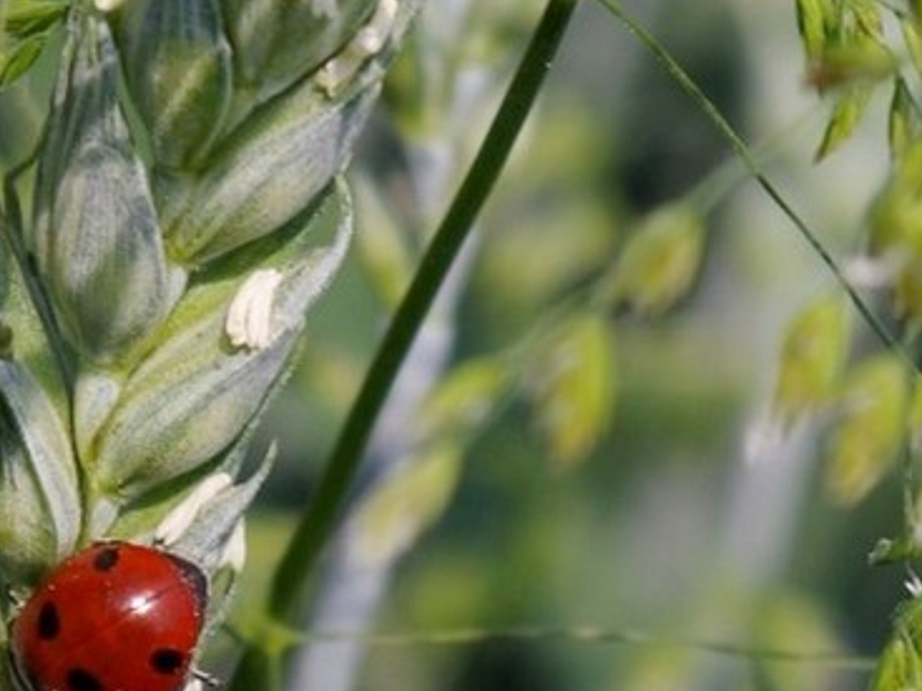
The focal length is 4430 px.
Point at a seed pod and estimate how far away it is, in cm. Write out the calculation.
Pixel: (96, 209)
Edges: (81, 13), (114, 360)
Span in the image = sqrt((114 - 81)^2 + (360 - 13)^2) = 349 px
Real span ≈ 1.1 cm
Distance from the camera = focal length * real span / span in the image = 4430 * 1.1 / 349 = 14.0 cm
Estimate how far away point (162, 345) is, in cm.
14.6
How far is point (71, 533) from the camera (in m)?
0.146
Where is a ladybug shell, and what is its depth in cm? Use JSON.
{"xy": [109, 634], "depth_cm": 13.9}
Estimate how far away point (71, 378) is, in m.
0.147
